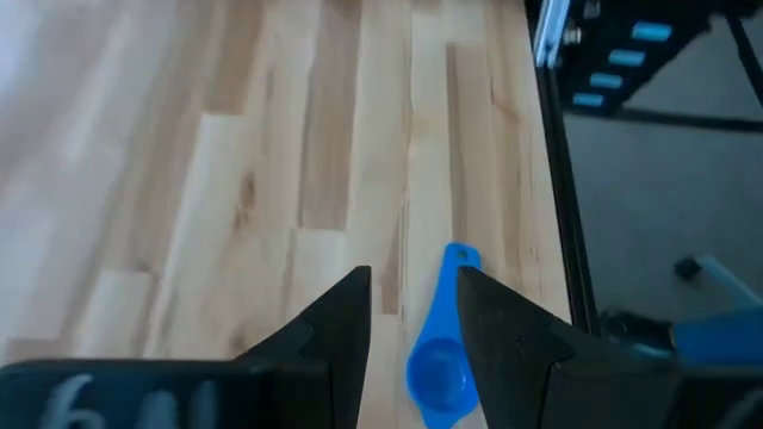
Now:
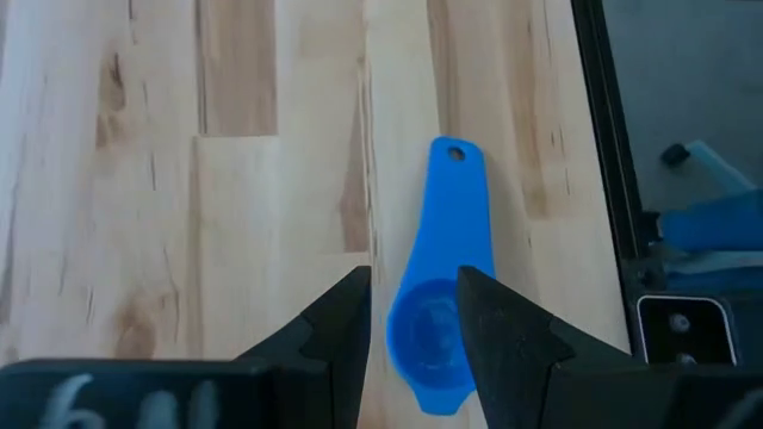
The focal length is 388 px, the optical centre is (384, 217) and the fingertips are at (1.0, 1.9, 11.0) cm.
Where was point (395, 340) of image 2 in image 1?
[411, 377]
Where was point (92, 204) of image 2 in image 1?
[225, 266]
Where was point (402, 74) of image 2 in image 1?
[430, 200]
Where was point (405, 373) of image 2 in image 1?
[418, 401]
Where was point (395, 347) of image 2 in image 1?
[411, 382]
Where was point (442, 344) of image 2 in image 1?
[448, 381]
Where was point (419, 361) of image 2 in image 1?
[429, 392]
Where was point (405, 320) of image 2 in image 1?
[421, 363]
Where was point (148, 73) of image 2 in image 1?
[270, 187]
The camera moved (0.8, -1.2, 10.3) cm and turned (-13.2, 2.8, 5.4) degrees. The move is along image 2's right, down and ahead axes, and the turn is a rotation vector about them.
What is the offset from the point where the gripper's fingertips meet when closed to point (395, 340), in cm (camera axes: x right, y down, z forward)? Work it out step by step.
Same point in image 1: (411, 377)
Lens distortion: small
Corrected for the turn = (411, 377) rotated by (13.2, -2.8, -5.4) degrees = (401, 278)
Parallax in y = 278 - 340 = -62 px
Pixels from centre = 278 - 217 = 61 px
Depth = (focal length * move down - pixels from centre * move ahead) / parallax = (388 * (-1.2) - 61 * 10.3) / (-62) = (-465.6 - 628.3) / (-62) = -1093.9 / (-62) = 17.6 cm
Right of the camera = (x - centre x) * depth / focal length = (395 - 384) * 17.6 / 388 = 0.5 cm
Down from the camera = (y - centre y) * depth / focal length = (340 - 217) * 17.6 / 388 = 5.6 cm
Offset = (right, down, depth) - fingertips = (0.5, 5.6, 17.6) - (1.0, 1.9, 11.0) = (-0.5, 3.7, 6.6) cm
Between the fingers? no
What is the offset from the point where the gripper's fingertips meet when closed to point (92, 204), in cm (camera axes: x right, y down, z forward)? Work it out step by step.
Same point in image 1: (225, 266)
Lens distortion: small
Corrected for the turn = (225, 266) rotated by (13.2, -2.8, -5.4) degrees = (205, 192)
Parallax in x = 205 - 92 = 113 px
Pixels from centre = 205 - 384 = -179 px
Depth = (focal length * move right - pixels from centre * move ahead) / parallax = (388 * 0.8 - (-179) * 10.3) / 113 = (310.4 - (-1843.7)) / 113 = 2154.1 / 113 = 19.1 cm
Right of the camera: about -14.6 cm
Down from the camera: about -0.7 cm
Offset = (right, down, depth) - fingertips = (-14.6, -0.7, 19.1) - (1.0, 1.9, 11.0) = (-15.6, -2.6, 8.1) cm
Between the fingers? no
